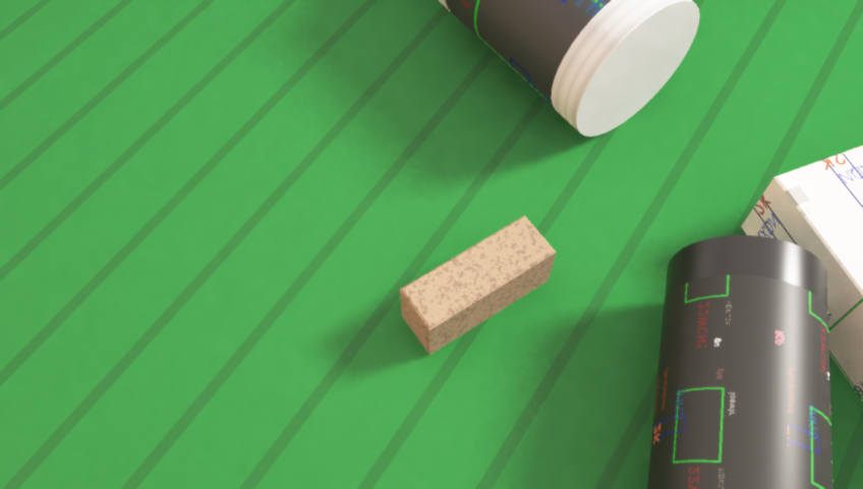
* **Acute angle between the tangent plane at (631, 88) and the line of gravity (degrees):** 0 deg
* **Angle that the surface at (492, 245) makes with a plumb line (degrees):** 90 deg
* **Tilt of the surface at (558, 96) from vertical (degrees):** 5 deg
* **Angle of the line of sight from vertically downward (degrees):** 30 deg
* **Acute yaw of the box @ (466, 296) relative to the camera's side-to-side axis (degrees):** 34 deg
